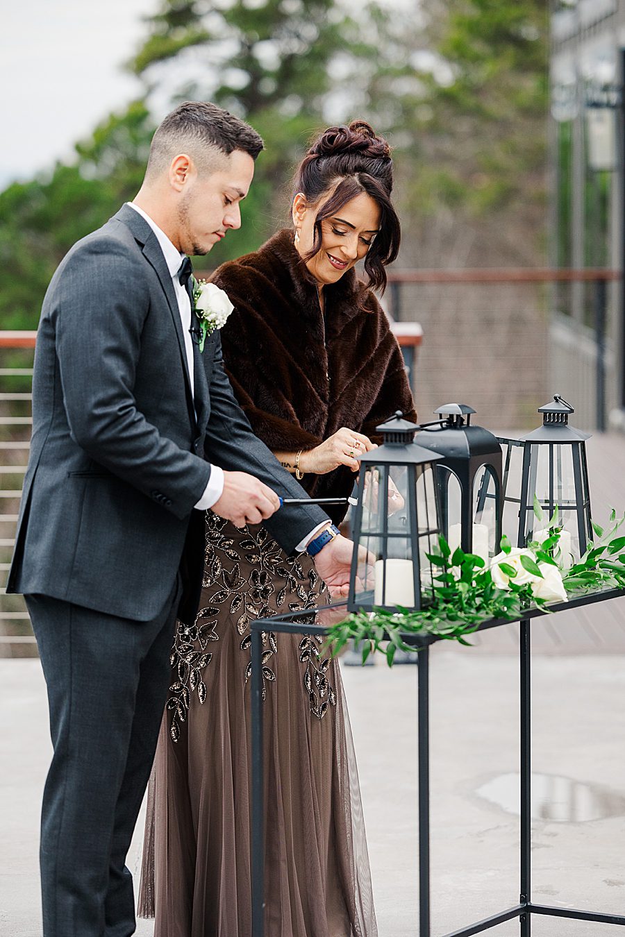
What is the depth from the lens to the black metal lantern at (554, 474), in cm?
481.6
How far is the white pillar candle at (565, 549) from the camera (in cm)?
467.6
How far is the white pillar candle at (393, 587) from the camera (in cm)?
402.7
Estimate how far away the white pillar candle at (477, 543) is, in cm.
443.0
